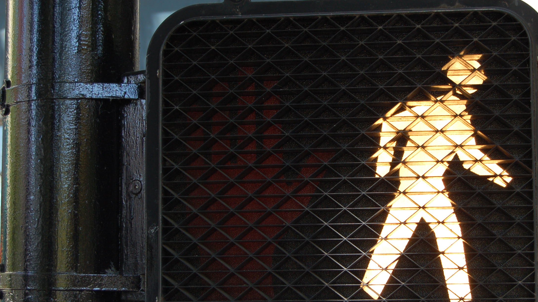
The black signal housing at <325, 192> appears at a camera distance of 747 mm.
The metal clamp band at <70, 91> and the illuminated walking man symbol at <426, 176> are 433 mm apart.
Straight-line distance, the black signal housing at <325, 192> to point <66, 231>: 311 mm.
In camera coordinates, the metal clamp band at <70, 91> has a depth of 795 mm.
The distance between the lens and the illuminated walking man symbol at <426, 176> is 742 mm.
